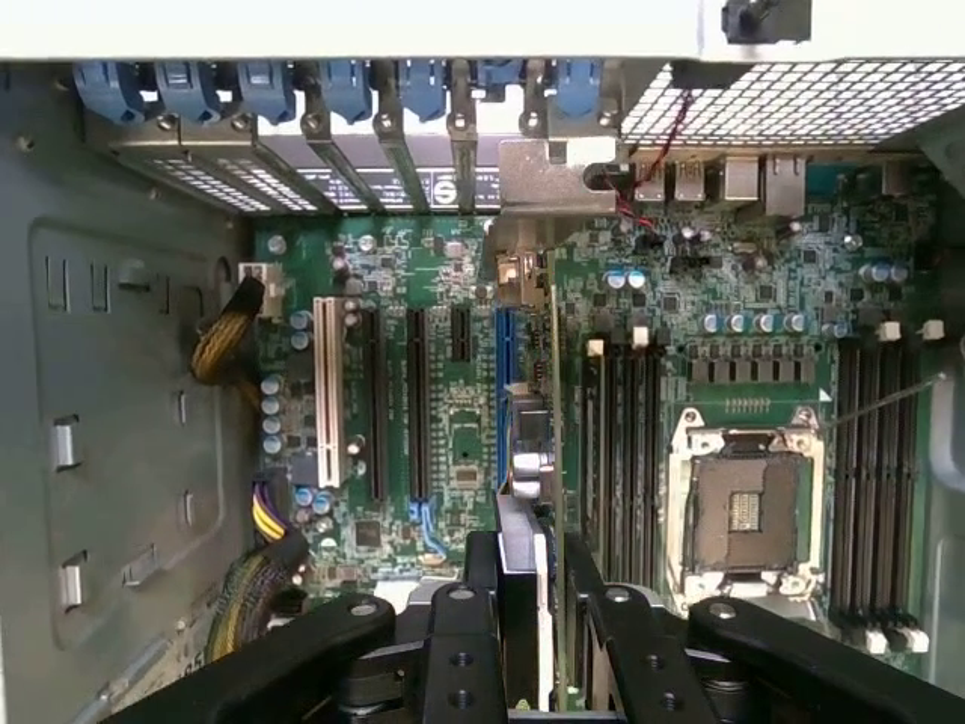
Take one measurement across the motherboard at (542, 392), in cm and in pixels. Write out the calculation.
Actual size ~ 31.6 cm
Opposite edges: (263, 378), (925, 413)
Apparent size = sqrt((925 - 263)**2 + (413 - 378)**2) = 663 px
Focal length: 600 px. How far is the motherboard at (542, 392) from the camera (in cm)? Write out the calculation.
Distance from the camera = focal length * actual size / apparent size = 600 * 31.6 / 663 = 28.6 cm
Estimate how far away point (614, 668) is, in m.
0.082
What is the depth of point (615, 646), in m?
0.088
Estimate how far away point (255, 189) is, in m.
0.219
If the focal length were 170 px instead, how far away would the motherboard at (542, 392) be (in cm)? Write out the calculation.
Distance from the camera = focal length * actual size / apparent size = 170 * 31.6 / 663 = 8.1 cm
